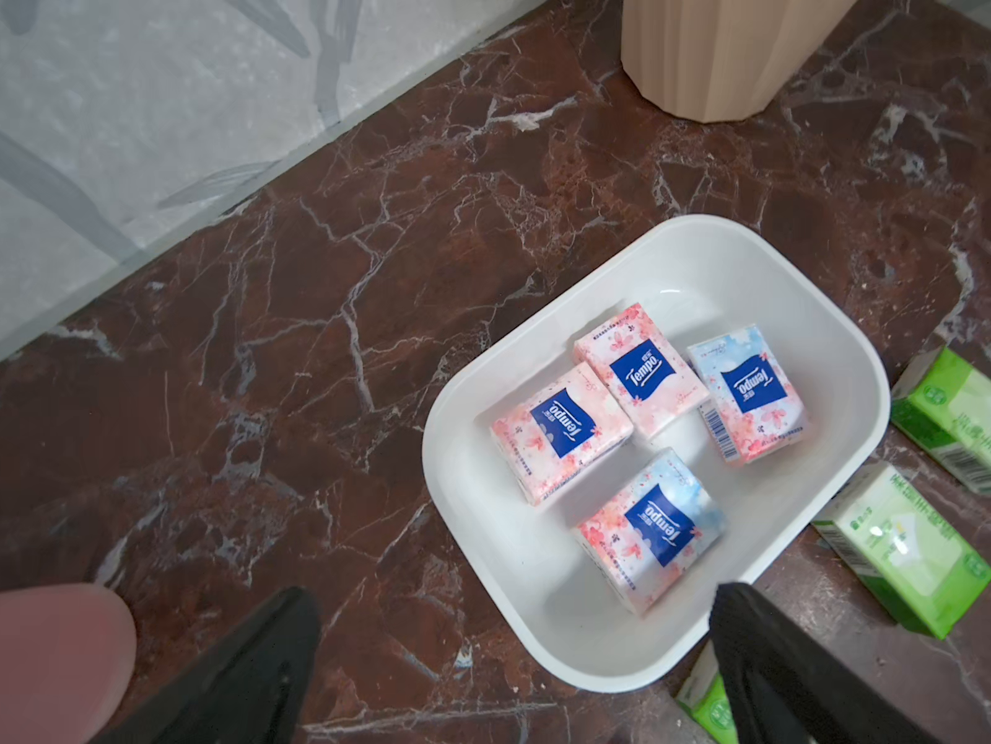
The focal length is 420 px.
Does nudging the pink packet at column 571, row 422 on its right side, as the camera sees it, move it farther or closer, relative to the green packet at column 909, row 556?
farther
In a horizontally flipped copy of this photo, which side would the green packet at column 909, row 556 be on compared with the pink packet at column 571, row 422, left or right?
left
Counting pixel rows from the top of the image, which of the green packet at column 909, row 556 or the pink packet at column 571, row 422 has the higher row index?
the green packet
